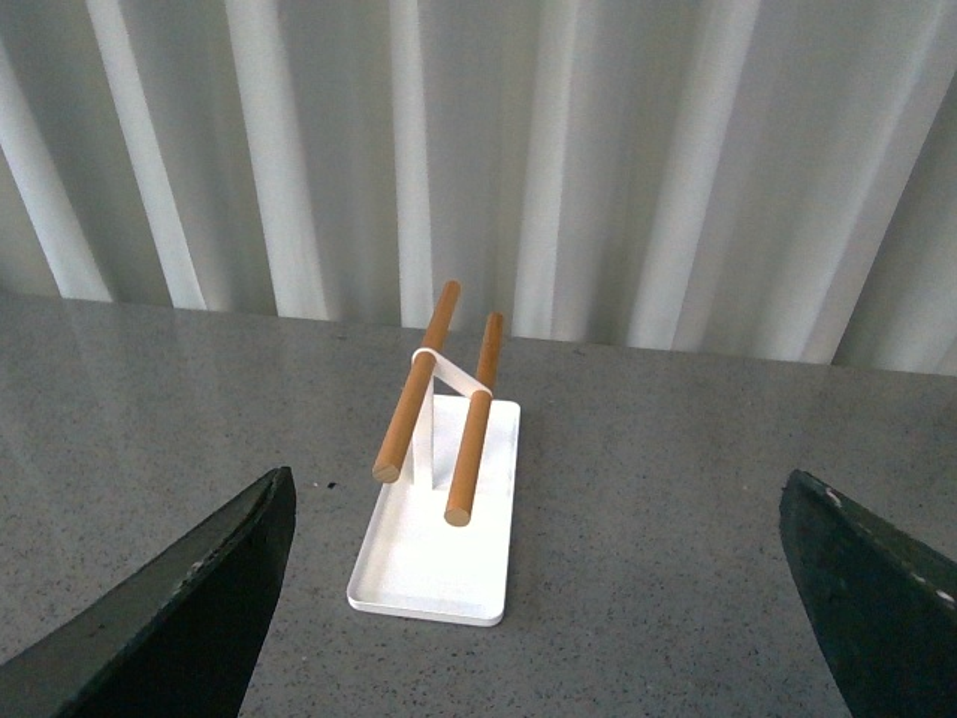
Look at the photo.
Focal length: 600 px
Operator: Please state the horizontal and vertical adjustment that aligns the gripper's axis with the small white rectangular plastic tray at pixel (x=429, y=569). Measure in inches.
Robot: left by 1.7, down by 10.8
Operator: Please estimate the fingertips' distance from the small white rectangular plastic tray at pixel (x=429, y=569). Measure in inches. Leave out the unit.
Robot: 14.1
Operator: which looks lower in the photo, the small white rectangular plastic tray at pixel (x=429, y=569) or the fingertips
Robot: the small white rectangular plastic tray at pixel (x=429, y=569)
